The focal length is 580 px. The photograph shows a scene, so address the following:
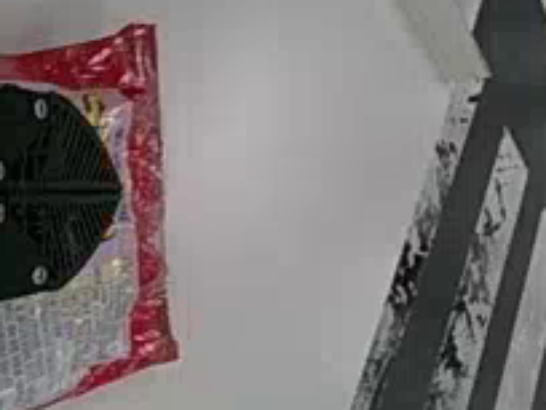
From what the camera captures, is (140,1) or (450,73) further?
(450,73)

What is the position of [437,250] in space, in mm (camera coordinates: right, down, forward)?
(636, 175, 2227)

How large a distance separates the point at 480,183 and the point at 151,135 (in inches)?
94.84

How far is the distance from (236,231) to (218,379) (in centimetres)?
9.8

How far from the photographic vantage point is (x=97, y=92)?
0.265 m

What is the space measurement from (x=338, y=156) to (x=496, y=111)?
2355 mm

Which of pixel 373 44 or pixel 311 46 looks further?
pixel 373 44

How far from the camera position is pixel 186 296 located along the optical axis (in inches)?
14.36

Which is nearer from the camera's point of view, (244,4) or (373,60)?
(244,4)

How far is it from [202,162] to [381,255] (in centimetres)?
22.7

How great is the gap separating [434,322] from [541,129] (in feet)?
4.707

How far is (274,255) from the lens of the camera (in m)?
0.423

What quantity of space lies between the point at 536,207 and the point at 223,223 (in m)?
3.048

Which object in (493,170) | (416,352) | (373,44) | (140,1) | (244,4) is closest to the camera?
(140,1)

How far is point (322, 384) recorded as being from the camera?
0.473 meters

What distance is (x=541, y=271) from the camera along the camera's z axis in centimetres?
316.7

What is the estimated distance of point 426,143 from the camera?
1.899 feet

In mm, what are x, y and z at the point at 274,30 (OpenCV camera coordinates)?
(1, -124, 410)

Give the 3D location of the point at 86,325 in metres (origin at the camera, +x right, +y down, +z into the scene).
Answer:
(-0.086, 0.056, 0.273)

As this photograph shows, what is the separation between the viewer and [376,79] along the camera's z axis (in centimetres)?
50.7

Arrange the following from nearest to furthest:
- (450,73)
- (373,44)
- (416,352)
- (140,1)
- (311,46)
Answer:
(140,1) → (311,46) → (373,44) → (450,73) → (416,352)

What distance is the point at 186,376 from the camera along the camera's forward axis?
1.209 feet

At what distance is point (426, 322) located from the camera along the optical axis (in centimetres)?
219.5
